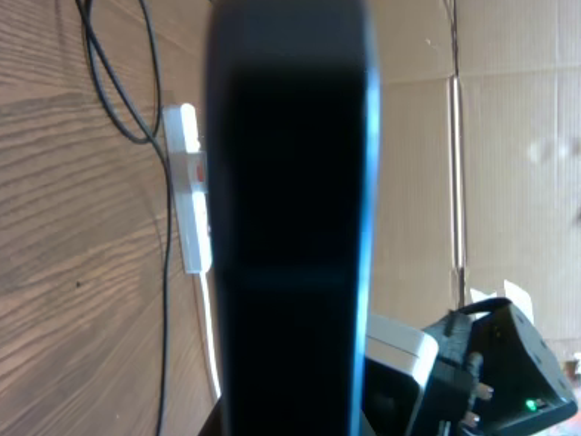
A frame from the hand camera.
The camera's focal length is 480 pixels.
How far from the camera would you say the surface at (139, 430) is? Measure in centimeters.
43.3
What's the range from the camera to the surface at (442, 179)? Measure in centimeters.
96.3
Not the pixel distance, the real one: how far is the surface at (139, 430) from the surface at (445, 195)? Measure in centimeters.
73.8
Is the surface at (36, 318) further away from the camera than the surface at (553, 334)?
No
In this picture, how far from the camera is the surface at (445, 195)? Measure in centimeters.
96.8
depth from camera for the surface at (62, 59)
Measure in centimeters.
35.4
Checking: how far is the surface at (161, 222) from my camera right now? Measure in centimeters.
53.2
